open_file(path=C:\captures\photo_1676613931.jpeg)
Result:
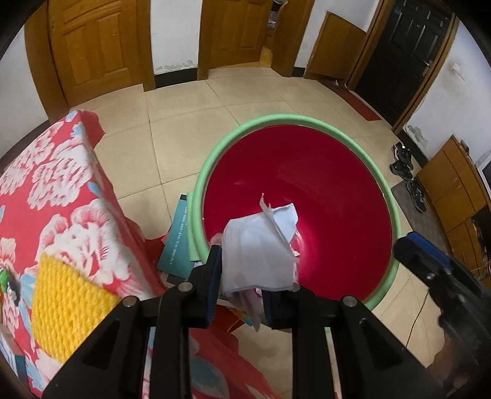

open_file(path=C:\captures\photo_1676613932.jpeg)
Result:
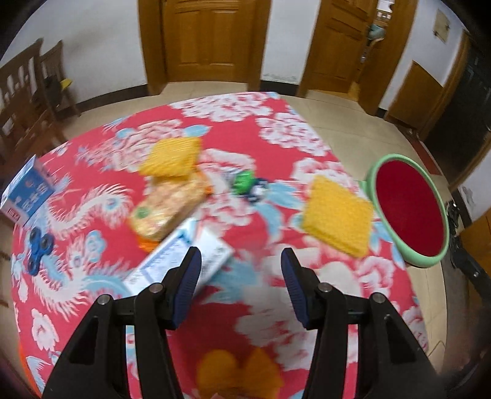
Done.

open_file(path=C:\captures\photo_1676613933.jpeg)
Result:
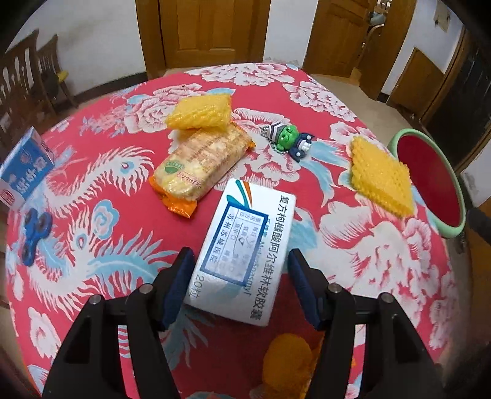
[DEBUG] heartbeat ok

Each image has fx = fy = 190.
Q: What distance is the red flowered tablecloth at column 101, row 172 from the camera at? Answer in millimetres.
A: 152
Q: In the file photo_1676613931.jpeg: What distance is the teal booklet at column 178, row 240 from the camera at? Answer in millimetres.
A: 402
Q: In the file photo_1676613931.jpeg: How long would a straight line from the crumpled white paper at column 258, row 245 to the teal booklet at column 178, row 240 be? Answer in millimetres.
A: 354
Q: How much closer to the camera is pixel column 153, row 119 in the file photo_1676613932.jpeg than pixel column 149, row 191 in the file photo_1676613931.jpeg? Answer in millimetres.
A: 488
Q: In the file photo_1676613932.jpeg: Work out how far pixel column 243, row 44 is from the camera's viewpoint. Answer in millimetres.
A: 1199
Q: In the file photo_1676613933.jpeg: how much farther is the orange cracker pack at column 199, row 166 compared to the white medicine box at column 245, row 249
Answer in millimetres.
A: 25
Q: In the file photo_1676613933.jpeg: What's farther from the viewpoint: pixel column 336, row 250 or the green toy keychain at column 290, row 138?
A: green toy keychain at column 290, row 138
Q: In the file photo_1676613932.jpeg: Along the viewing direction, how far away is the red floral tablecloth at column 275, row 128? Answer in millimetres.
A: 276
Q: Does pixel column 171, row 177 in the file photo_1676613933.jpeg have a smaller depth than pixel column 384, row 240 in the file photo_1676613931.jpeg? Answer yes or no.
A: Yes.
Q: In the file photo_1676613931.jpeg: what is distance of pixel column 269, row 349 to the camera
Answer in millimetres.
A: 514
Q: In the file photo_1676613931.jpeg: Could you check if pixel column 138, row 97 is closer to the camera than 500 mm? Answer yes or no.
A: No.
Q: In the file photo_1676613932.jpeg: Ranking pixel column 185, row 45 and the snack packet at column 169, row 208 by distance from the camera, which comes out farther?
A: pixel column 185, row 45
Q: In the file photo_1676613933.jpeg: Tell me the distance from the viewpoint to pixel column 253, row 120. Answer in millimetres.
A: 195
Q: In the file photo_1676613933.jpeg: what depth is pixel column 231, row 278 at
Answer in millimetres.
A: 100
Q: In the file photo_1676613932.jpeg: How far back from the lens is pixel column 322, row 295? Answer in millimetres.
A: 71
